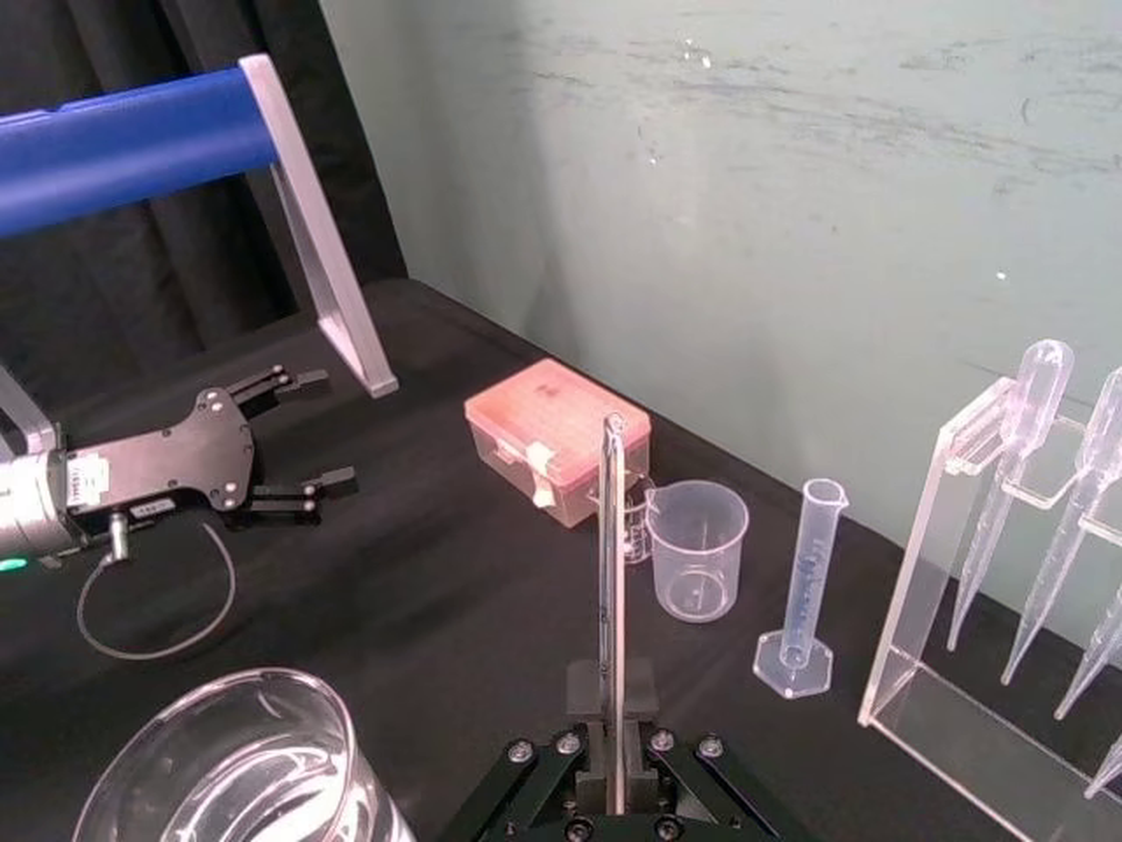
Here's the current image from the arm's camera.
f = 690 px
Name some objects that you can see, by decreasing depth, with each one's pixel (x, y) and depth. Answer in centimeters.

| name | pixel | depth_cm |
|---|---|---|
| pink plastic box | [540, 427] | 48.4 |
| clear plastic beaker | [696, 528] | 41.5 |
| plastic graduated cylinder | [791, 660] | 36.9 |
| clear acrylic rack | [1033, 792] | 30.8 |
| clear plastic beaker | [272, 755] | 27.7 |
| plastic transfer pipette | [1045, 367] | 21.0 |

